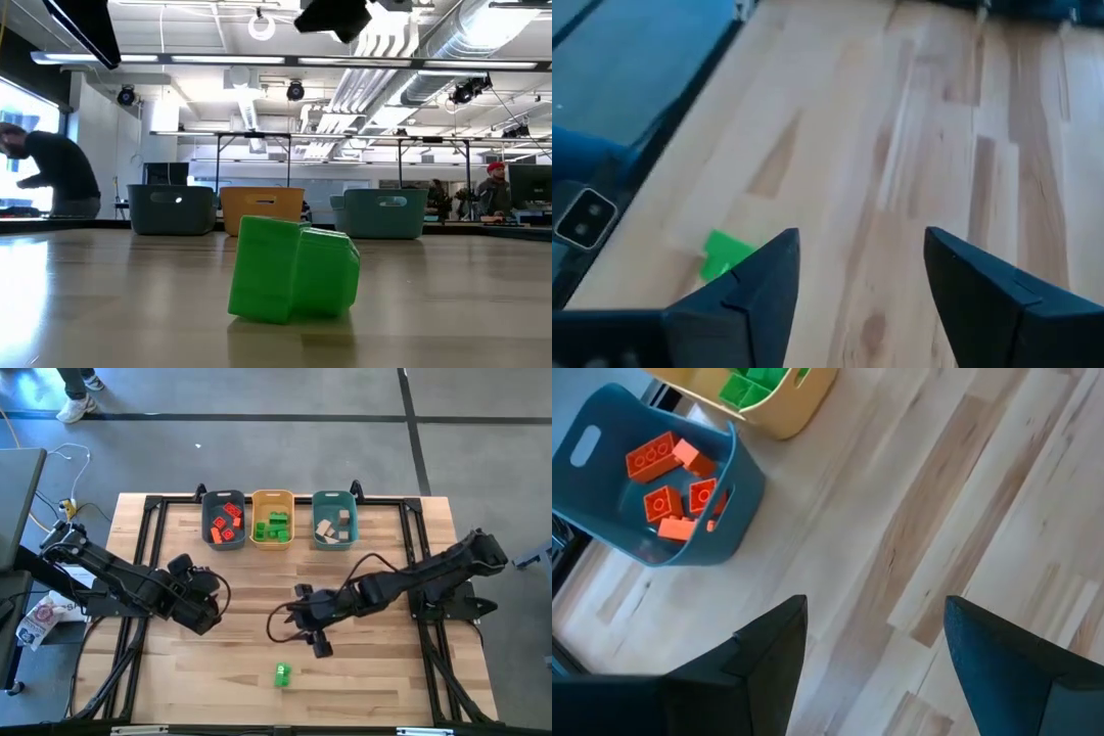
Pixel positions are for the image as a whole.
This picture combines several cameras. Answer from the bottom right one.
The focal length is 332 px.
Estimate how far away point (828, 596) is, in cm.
31.5
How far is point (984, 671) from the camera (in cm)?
8.1
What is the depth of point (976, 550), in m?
0.289
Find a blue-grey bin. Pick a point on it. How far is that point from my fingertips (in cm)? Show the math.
Where the fingertips would meet: pixel (881, 613), depth ≈ 11.0 cm
Blue-grey bin: pixel (738, 509), depth ≈ 32.1 cm
Forward = object depth − fingertip depth = 32.1 − 11.0 = 21.1 cm
Right of the fingertips ≈ -11.9 cm
Down from the fingertips ≈ -6.3 cm
Total distance = √(forward² + right² + down²) = √(21.1² + (-11.9)² + (-6.3)²) = 25.0 cm
